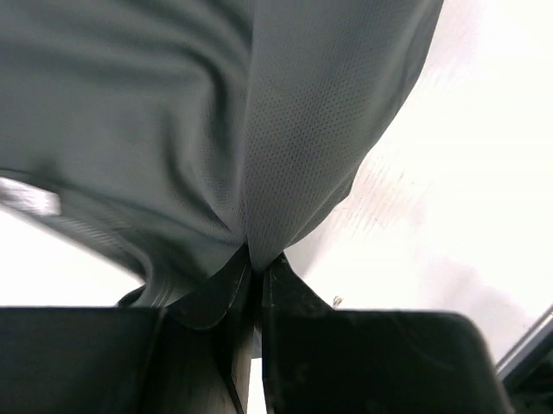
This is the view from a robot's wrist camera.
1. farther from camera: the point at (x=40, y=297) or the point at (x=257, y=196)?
point at (x=40, y=297)
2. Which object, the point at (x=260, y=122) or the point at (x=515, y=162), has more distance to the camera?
point at (x=515, y=162)
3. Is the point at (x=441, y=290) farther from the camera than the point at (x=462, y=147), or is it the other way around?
point at (x=441, y=290)
